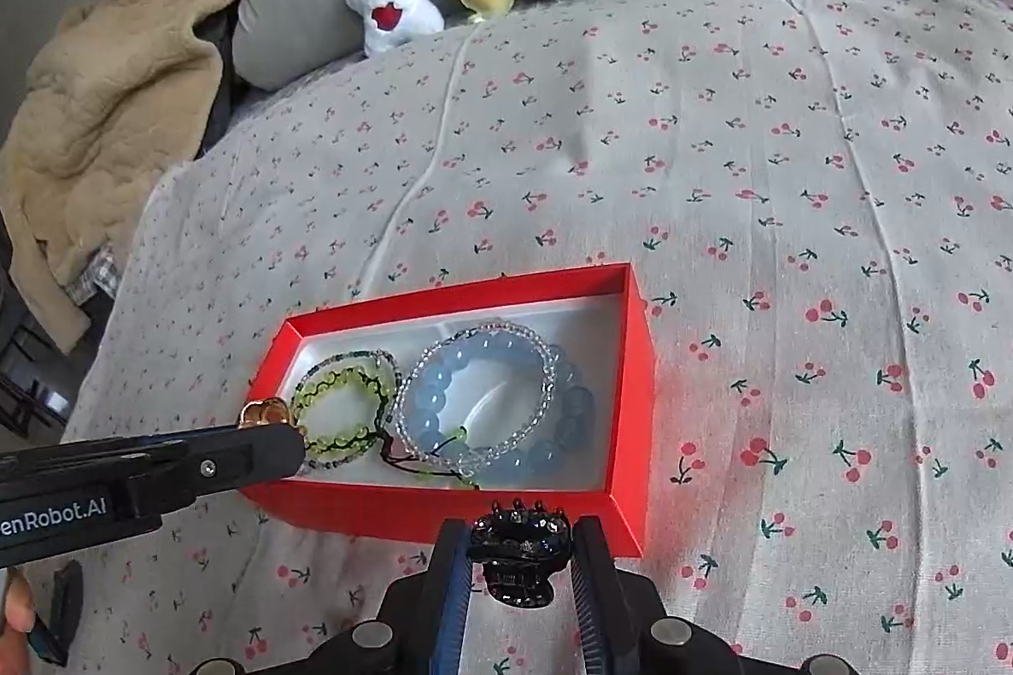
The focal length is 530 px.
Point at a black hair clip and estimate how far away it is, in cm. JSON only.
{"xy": [518, 546], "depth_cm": 11.6}
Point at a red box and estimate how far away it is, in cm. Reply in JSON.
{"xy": [333, 507], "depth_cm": 20.1}
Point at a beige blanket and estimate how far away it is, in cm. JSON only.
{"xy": [134, 106], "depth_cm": 66.4}
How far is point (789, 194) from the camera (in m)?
0.24
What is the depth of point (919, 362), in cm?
17.2
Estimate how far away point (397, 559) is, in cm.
21.7
